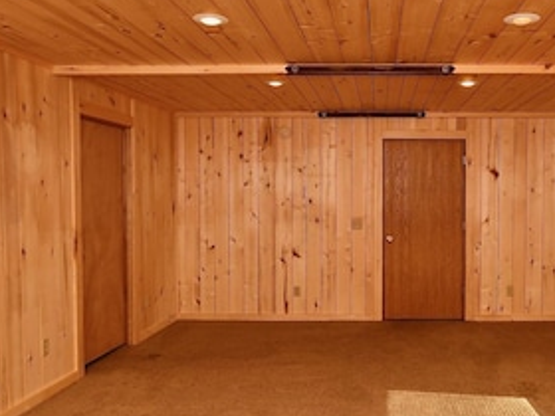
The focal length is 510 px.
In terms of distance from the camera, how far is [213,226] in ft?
19.0

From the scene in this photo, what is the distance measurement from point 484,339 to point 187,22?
3.66 m

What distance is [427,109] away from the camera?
5116mm

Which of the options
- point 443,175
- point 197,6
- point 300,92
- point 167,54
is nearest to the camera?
point 197,6

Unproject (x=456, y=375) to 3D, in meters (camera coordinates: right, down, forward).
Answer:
(1.37, 1.27, 3.67)

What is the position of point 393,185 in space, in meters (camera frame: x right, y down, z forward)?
(1.29, -0.25, 5.43)

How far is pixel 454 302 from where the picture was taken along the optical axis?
5.28 m

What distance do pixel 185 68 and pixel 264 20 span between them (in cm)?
116

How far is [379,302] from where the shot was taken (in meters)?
5.45

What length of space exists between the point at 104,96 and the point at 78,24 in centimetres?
163

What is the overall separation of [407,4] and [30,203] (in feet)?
8.82

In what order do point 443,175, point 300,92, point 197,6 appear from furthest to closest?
point 443,175 → point 300,92 → point 197,6

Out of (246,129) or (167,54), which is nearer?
(167,54)

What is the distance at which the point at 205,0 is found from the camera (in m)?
2.46

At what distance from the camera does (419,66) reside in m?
3.36

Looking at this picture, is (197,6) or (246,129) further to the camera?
(246,129)

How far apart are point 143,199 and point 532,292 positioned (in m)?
4.05

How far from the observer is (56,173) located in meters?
3.92

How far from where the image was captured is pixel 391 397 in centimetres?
333

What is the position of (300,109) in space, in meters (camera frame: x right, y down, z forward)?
(0.28, -1.00, 5.35)

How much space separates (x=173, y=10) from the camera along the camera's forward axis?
261cm

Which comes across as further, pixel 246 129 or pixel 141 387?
pixel 246 129

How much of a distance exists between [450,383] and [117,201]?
320 cm
